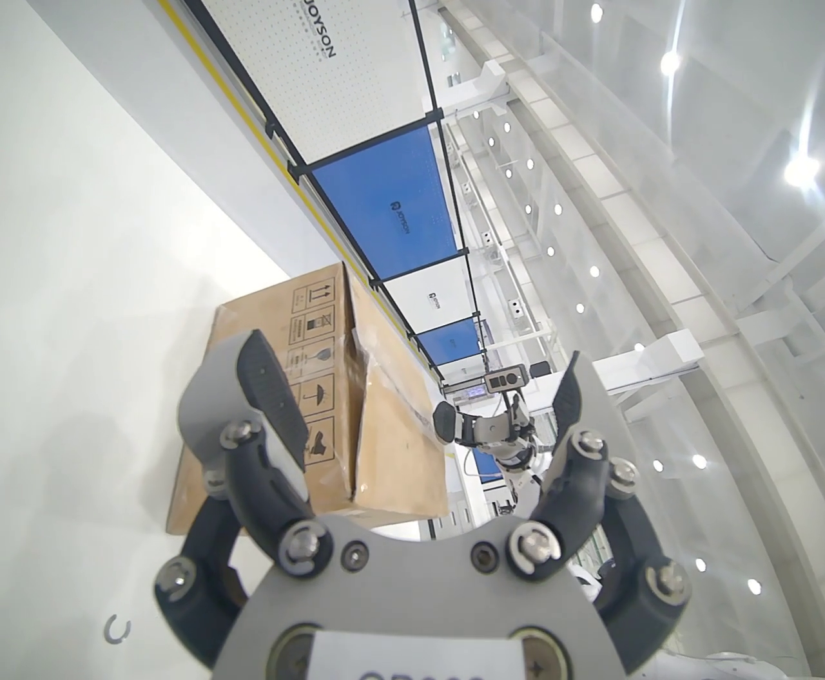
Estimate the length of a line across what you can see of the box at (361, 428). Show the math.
Physical size ≈ 30.2 cm
Opposite edges: (267, 288), (422, 518)
Apparent size = √((422 − 267)² + (518 − 288)²) = 277 px
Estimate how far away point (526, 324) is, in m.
7.310
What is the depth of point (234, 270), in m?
0.401
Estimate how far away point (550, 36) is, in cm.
591.9
